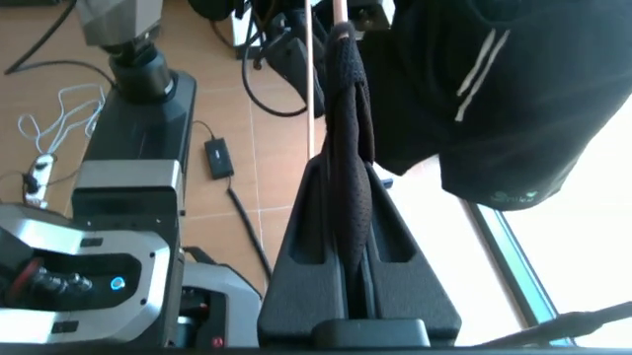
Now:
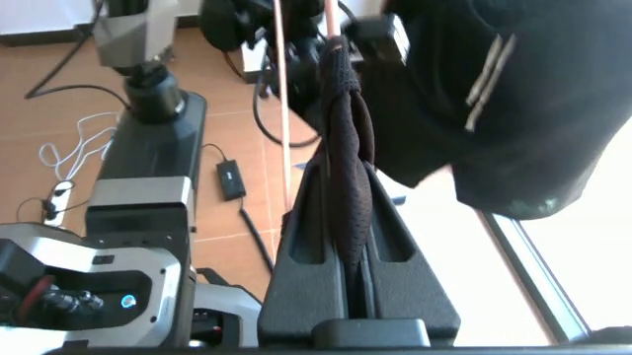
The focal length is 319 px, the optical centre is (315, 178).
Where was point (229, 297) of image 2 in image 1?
[216, 275]
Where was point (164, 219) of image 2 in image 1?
[153, 203]
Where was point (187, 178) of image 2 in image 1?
[176, 162]
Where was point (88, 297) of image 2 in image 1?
[77, 279]
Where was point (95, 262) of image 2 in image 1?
[83, 245]
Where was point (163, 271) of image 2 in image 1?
[152, 255]
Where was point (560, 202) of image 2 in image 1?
[541, 194]
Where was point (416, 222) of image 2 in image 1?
[401, 206]
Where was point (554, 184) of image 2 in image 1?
[537, 177]
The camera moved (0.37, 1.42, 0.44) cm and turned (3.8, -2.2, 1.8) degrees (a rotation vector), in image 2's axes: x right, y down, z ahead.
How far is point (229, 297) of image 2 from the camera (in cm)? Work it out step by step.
Match in image 1: (216, 275)
Lens distortion: small
Corrected for the turn = (216, 275) rotated by (-3.8, 2.2, -1.8) degrees = (231, 300)
Parallax in y = 300 - 297 = 3 px, too small to triangulate
Depth ≈ 95.1 cm
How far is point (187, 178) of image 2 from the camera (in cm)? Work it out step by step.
Match in image 1: (176, 162)
Lens distortion: small
Corrected for the turn = (176, 162) rotated by (-3.8, 2.2, -1.8) degrees = (190, 187)
Parallax in y = 187 - 178 = 9 px, too small to triangulate
Depth ≈ 50.1 cm
